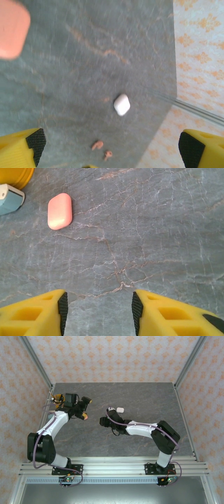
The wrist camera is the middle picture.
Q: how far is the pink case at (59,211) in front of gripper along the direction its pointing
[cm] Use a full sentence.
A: The gripper's remaining advance to be level with the pink case at (59,211) is 17.6 cm.
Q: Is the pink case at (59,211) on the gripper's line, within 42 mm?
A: no
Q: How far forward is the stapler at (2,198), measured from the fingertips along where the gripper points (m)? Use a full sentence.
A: To be level with the stapler at (2,198), the gripper must still advance 0.257 m.
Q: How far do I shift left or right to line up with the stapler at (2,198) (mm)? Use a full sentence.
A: With respect to the gripper tips, the lateral displacement of the stapler at (2,198) is 200 mm left.
